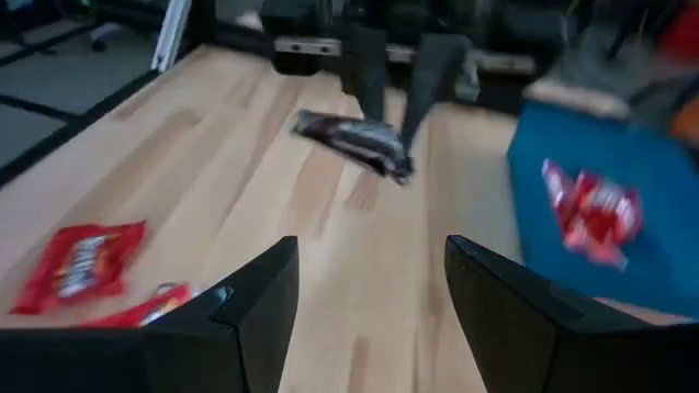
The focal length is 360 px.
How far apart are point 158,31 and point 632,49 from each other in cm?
470.4

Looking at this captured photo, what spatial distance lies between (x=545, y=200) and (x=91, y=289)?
36.3 centimetres

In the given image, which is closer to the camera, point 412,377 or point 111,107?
point 412,377

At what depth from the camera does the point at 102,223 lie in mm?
291

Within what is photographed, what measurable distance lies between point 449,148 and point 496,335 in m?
0.41

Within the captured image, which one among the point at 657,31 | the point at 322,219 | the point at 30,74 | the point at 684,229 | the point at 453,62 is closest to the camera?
the point at 453,62

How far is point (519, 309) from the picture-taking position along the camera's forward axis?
7.2cm

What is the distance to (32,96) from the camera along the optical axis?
164.1 cm

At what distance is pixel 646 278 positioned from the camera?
0.27 metres

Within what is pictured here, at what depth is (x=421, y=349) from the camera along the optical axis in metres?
0.26

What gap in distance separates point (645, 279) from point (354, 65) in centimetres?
26.6

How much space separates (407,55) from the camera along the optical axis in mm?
227

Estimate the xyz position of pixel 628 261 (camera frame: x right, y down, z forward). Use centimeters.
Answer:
(28.7, 6.7, 36.5)

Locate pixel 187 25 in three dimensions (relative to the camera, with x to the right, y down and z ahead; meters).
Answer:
(-0.251, -0.264, 0.545)

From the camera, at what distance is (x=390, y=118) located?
20.05 inches

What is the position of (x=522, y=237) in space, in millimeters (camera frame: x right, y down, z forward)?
(171, 41, 352)

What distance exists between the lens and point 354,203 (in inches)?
14.20

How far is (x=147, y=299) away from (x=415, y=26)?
0.846ft

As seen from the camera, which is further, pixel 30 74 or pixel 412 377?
pixel 30 74

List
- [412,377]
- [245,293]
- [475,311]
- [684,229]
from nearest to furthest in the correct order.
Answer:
[245,293]
[475,311]
[412,377]
[684,229]

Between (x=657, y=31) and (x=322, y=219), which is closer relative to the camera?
(x=322, y=219)

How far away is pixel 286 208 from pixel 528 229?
0.23m

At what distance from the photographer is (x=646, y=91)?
277.4 centimetres
